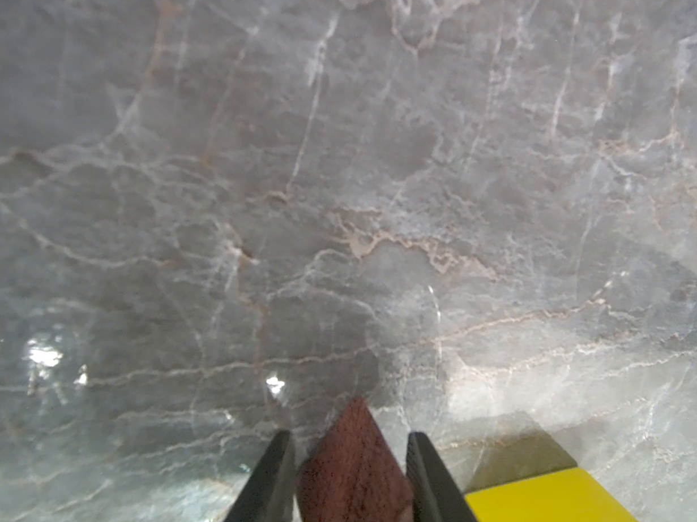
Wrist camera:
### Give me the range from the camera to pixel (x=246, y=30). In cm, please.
Around 6.3 cm.

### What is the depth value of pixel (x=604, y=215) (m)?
About 0.111 m.

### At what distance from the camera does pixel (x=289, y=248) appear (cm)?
Estimated at 7.9 cm.

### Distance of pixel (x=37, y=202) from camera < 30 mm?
no

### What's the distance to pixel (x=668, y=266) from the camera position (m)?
About 0.131 m from the camera.

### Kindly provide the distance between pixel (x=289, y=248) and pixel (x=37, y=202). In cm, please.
Best guess: 4.3 cm.

